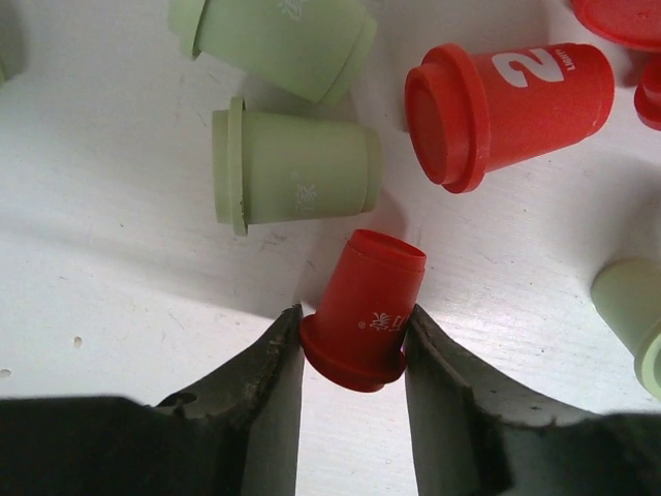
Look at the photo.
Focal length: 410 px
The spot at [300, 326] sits 125 millimeters from the camera.
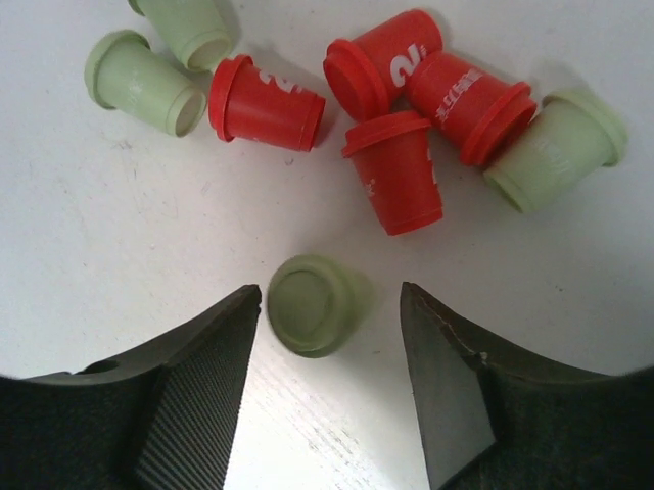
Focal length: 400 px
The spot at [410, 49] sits 152 millimeters from the camera.
